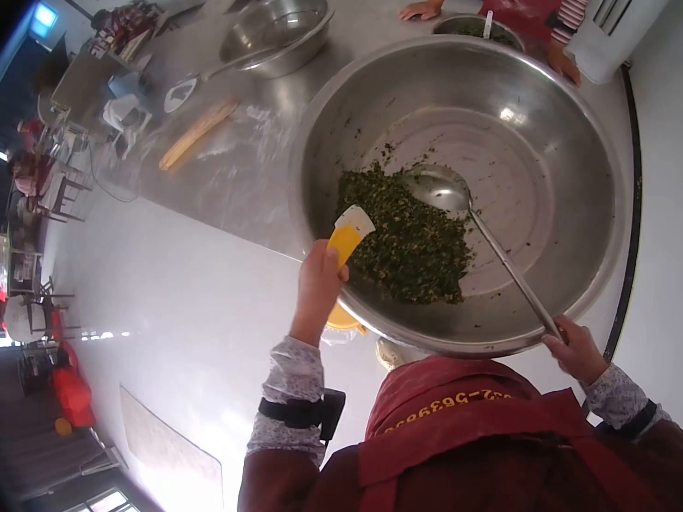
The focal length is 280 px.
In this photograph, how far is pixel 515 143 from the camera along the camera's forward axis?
22.06 inches

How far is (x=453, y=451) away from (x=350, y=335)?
2.556ft

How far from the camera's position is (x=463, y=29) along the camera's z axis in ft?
1.907

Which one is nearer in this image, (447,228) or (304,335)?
(304,335)

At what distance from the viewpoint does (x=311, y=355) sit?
31.5 centimetres

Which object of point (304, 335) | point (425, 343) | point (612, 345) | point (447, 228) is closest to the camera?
point (304, 335)

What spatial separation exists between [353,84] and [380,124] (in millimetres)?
149

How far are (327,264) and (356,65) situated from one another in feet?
1.374

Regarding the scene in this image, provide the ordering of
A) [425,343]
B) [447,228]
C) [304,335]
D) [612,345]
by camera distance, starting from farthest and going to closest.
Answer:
[612,345] > [447,228] > [425,343] > [304,335]

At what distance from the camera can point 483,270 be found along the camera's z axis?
1.841 ft

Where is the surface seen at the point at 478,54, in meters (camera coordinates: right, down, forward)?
(0.281, -0.453, 0.454)

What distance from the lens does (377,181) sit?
61.1 cm

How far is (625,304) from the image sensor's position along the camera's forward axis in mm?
721

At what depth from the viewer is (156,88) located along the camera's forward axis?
1.007 metres

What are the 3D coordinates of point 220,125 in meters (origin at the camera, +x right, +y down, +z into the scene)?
(-0.401, -0.414, 0.784)

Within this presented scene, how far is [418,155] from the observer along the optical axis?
24.74 inches

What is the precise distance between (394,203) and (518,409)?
1.544 feet

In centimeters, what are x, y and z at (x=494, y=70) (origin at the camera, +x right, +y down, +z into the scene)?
(32.6, -42.8, 47.0)

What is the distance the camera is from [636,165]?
749mm

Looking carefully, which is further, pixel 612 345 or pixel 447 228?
pixel 612 345

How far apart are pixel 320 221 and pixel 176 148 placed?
651 millimetres

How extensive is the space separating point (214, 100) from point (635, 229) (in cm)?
180.7
